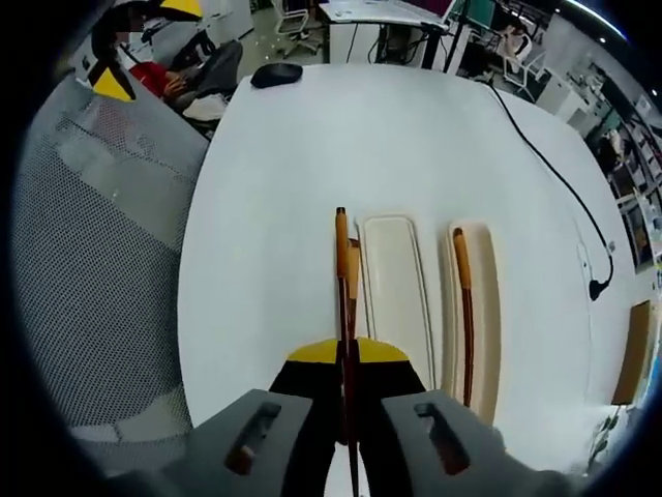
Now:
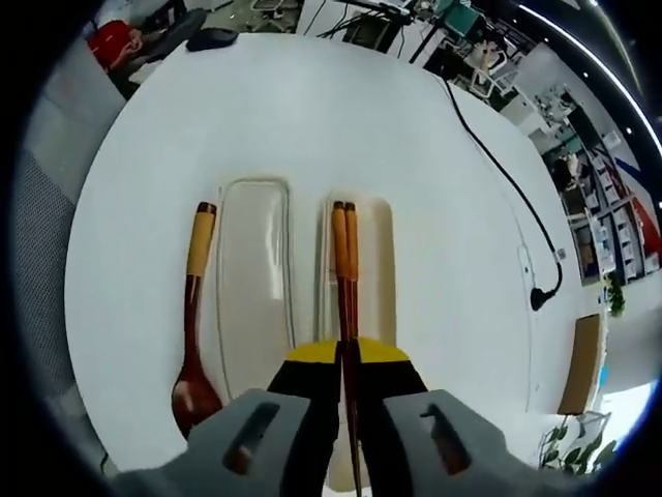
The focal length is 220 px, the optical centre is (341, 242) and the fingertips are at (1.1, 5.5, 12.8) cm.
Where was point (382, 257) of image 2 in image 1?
[486, 274]
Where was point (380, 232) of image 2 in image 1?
[484, 252]
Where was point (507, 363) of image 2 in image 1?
[571, 352]
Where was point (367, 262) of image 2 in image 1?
[476, 278]
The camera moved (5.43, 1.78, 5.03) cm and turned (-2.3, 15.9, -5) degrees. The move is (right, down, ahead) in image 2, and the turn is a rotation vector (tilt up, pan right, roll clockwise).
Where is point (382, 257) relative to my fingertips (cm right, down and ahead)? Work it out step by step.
Match in image 1: (486, 274)
Lens distortion: too large to triangulate
Estimated depth ≈ 15.9 cm
Right of the camera = (x − centre x) × depth ÷ focal length = (382 − 341) × 15.9 ÷ 220 = 3.0 cm
Down from the camera = (y − centre y) × depth ÷ focal length = (257 − 242) × 15.9 ÷ 220 = 1.1 cm
Offset = (right, down, depth) − fingertips = (3.0, 1.1, 15.9) − (1.1, 5.5, 12.8) = (1.9, -4.4, 3.1) cm
Is that point where the fingertips would close? no
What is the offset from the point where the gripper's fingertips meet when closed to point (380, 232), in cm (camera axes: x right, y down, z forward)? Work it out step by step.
Match in image 1: (484, 252)
Lens distortion: too large to triangulate
Estimated depth ≈ 16.3 cm
Right of the camera = (x − centre x) × depth ÷ focal length = (380 − 341) × 16.3 ÷ 220 = 2.9 cm
Down from the camera = (y − centre y) × depth ÷ focal length = (232 − 242) × 16.3 ÷ 220 = -0.7 cm
Offset = (right, down, depth) − fingertips = (2.9, -0.7, 16.3) − (1.1, 5.5, 12.8) = (1.8, -6.2, 3.5) cm
Is that point where the fingertips would close? no
